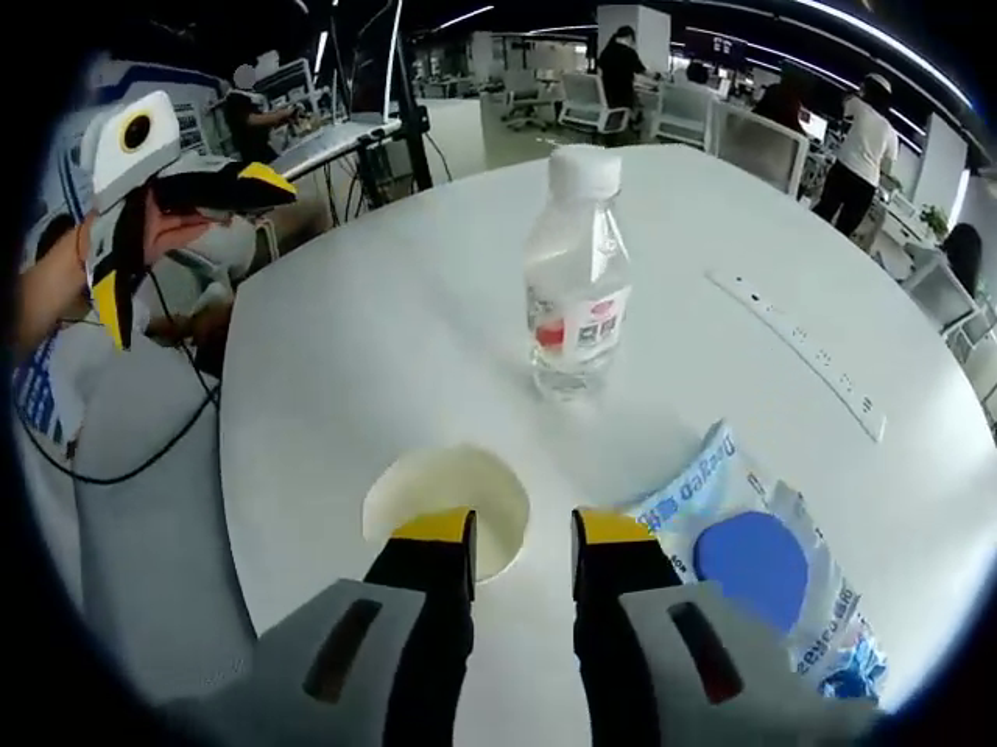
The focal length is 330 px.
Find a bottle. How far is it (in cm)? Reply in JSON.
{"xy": [577, 256], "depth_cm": 14.5}
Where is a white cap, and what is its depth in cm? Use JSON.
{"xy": [583, 171], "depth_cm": 11.7}
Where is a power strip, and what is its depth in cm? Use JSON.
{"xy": [736, 287], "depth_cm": 31.9}
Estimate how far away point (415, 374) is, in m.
0.268
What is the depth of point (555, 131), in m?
3.285
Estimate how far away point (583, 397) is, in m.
0.241
